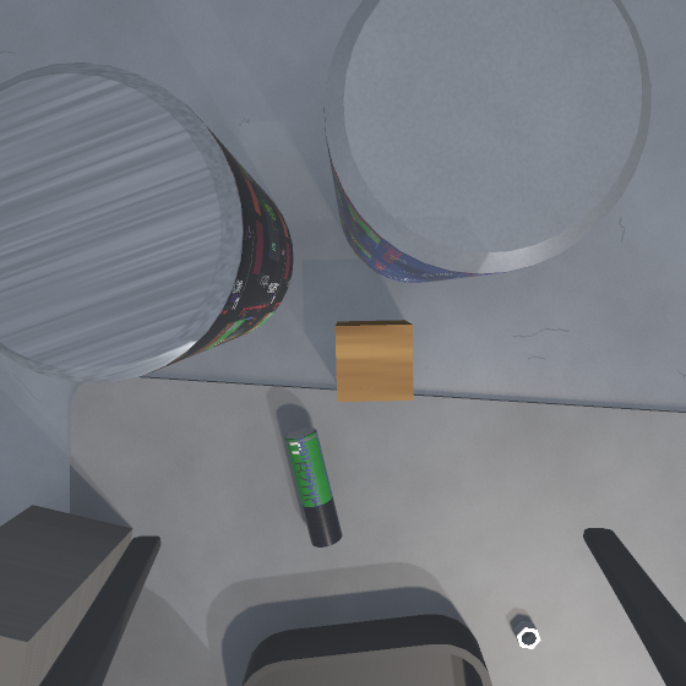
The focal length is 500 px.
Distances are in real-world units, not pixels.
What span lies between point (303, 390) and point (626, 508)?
0.156 m

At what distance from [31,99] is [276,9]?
0.139 m

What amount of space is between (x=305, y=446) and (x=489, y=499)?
3.48 inches

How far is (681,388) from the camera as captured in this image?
22.5 centimetres

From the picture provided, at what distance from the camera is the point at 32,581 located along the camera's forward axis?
7.28 inches

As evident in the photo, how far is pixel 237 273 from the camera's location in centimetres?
11.9

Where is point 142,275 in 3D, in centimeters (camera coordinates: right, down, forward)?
(-4.6, -1.6, 11.5)

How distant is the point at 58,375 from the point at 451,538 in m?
0.182

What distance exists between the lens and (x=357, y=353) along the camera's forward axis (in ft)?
0.644

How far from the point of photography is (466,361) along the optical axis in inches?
8.90

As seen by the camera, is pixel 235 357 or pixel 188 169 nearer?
pixel 188 169

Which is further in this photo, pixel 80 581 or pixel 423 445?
pixel 423 445

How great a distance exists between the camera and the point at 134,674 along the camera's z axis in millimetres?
242

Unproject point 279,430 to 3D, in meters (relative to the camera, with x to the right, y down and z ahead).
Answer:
(-0.029, 0.040, 0.228)

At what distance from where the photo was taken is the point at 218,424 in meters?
0.228

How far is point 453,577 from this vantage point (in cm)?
23.3
